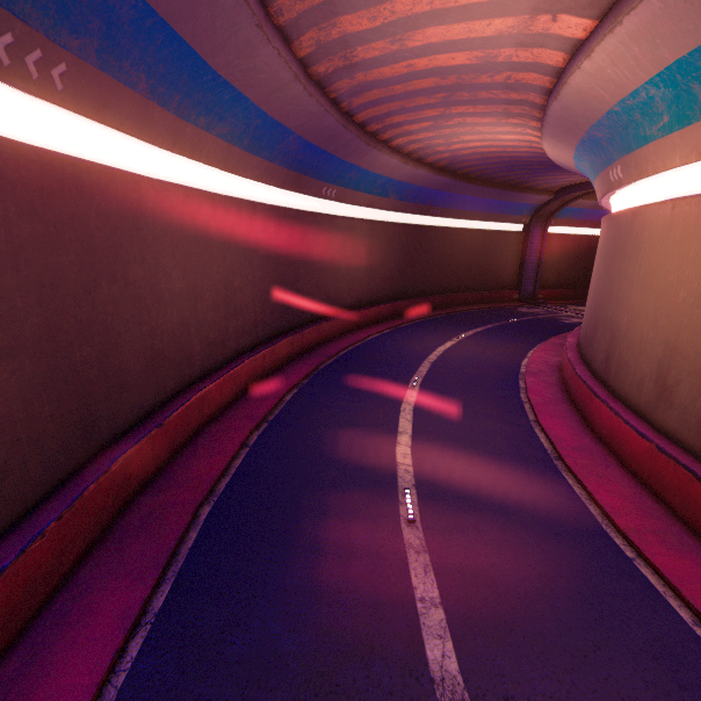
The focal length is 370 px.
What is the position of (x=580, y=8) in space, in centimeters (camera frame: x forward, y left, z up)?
(857, -543, 807)

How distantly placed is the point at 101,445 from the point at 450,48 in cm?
1472

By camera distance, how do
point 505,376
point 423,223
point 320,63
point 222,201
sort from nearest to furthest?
point 320,63
point 222,201
point 505,376
point 423,223

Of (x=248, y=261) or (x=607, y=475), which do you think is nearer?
(x=607, y=475)

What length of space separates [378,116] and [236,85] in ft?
28.5

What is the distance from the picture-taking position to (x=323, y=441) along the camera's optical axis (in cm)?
1211

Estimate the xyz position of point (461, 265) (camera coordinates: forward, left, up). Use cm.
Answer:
(3717, -1117, 862)

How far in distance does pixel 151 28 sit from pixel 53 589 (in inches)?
421

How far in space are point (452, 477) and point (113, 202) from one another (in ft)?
36.2

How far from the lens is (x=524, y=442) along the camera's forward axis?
12.4 m

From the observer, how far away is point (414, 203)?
2980 centimetres

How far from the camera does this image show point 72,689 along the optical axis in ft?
17.5

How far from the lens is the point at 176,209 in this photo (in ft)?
36.3

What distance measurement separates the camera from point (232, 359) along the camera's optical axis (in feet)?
50.4

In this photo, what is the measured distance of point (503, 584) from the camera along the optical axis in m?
7.27

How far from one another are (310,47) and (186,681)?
14750mm

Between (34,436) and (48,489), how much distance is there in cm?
115

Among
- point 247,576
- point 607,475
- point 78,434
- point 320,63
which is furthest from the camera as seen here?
point 320,63

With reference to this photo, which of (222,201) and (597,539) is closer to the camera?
(597,539)

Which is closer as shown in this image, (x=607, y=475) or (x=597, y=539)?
(x=597, y=539)

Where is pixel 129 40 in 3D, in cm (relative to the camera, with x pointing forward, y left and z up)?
(722, 435, 612)

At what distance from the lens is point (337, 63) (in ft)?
39.2

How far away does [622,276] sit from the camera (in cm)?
1310
